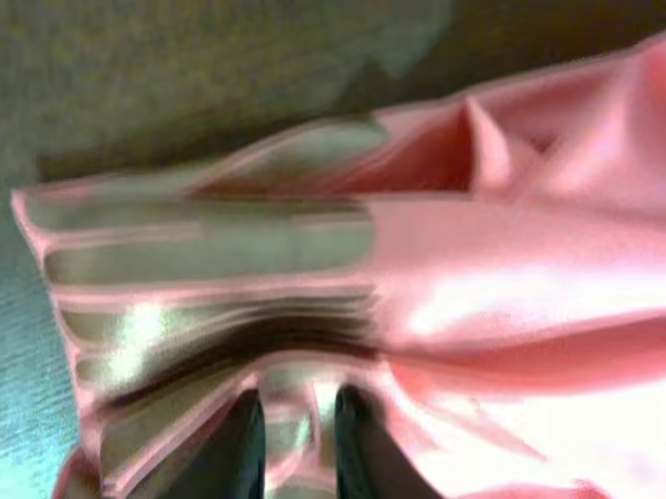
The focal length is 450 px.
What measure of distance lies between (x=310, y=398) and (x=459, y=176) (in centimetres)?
5.8

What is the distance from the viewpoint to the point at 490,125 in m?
0.101

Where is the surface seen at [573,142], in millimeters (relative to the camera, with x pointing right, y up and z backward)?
(53, 24, -103)

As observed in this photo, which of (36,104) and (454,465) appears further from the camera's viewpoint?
(454,465)

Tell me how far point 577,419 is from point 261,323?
0.076 metres

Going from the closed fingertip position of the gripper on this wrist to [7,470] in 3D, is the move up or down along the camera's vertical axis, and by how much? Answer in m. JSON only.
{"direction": "down", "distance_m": 0.023}

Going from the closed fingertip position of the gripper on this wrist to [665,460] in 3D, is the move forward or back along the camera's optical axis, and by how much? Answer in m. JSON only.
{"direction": "forward", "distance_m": 0.026}

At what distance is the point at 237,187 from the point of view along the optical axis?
0.094 m

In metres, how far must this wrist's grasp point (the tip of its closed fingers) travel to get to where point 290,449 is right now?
0.010

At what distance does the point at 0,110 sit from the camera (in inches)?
3.23

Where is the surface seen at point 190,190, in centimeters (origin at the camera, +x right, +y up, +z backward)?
(-3.0, 1.2, -9.2)

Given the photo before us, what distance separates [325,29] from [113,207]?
0.186 ft

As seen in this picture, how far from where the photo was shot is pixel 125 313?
87mm

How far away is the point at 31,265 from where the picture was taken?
0.307 feet

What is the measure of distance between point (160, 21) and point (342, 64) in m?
0.037

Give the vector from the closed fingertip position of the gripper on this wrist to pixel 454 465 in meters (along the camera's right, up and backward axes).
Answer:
(0.035, -0.015, -0.009)

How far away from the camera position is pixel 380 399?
9.3 centimetres

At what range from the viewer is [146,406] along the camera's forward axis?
3.64 inches

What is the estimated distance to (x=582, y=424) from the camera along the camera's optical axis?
0.354ft

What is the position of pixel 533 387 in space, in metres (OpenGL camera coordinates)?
(0.043, -0.030, -0.100)

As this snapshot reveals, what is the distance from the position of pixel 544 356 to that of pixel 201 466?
7.7 cm

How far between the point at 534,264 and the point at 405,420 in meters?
0.043

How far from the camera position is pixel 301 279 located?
0.090 meters
